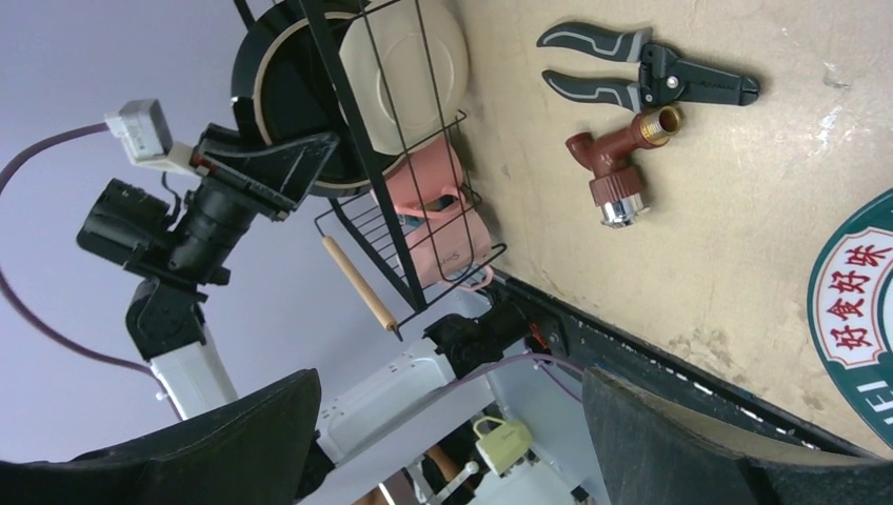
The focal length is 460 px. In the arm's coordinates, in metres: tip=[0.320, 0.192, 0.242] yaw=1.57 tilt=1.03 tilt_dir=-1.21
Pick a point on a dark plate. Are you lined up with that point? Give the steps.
Dark plate: pixel (283, 92)
Spot straight below the gripper: (862, 102)
Gap right in the image ≈ -0.343 m
Gap up in the image ≈ -0.148 m (as if seen from straight overhead; perspective puts the point's pixel above the landing spot)
Image right, in the arm's axes = (cos(yaw), sin(yaw)) = (cos(1.57), sin(1.57)) = (0.001, 1.000)
Image up, in the arm's axes = (-sin(yaw), cos(yaw)) = (-1.000, 0.001)
Move = gap right × image right + gap up × image up = -0.343 × (0.001, 1.000) + (-0.148) × (-1.000, 0.001) = (0.148, -0.343) m
New position = tip + move = (0.320, 0.192) + (0.148, -0.343) = (0.468, -0.151) m
Distance to move = √(0.148² + (-0.343)²) = 0.374 m
Lined up (within 0.02 m)? 0.374 ≥ 0.02, so no
